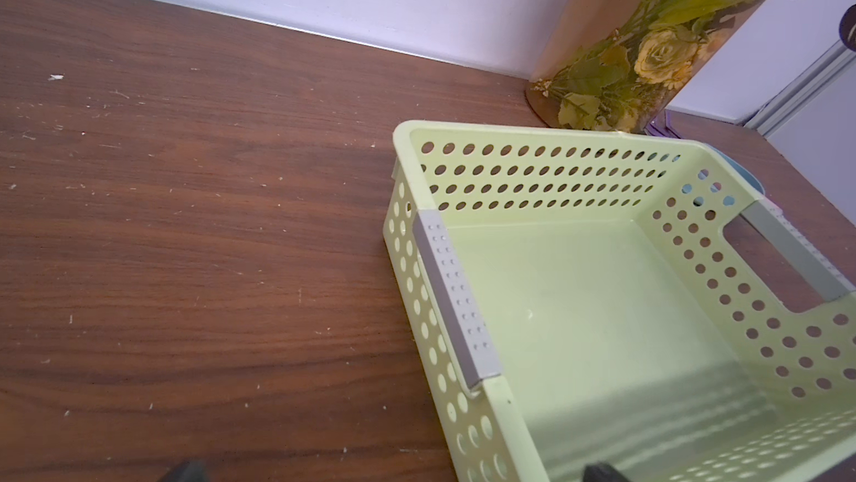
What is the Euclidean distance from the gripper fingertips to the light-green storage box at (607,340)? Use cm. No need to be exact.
About 24 centimeters.
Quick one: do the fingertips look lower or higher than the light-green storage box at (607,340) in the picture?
Lower.
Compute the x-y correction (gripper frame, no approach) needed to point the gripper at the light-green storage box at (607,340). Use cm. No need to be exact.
Right 16 centimeters, down 9 centimeters.
